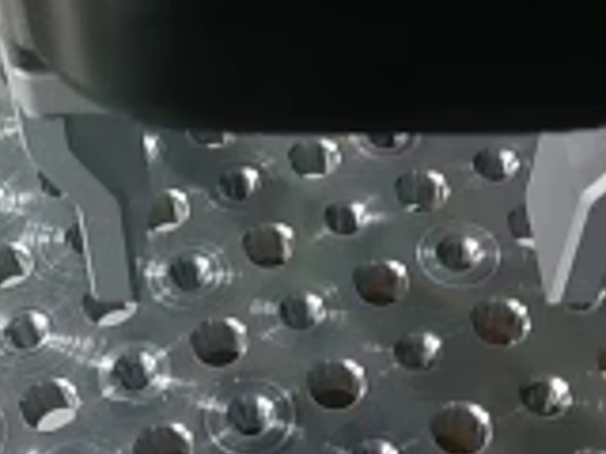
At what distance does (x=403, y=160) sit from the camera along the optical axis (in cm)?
20.2

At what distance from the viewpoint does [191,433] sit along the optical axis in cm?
17.5

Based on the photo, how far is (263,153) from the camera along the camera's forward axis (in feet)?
0.670

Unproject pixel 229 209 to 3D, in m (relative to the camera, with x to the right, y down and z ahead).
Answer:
(-0.013, -0.003, 0.198)

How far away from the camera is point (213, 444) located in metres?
0.174

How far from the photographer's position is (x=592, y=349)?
18.0 centimetres

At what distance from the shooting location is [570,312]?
0.184 m

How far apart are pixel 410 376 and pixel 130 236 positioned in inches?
1.96

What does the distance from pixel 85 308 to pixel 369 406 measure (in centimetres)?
5.0

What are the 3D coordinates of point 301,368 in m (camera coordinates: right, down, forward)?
(0.000, 0.022, 0.180)

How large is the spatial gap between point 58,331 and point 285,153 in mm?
51

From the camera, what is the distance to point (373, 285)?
18.9 centimetres

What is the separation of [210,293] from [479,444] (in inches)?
1.95

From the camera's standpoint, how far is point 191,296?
0.620 ft

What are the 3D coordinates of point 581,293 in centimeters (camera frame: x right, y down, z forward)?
(4.1, 1.0, 17.1)

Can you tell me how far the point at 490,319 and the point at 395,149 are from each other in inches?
1.45

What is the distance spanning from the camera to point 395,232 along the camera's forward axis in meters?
0.194
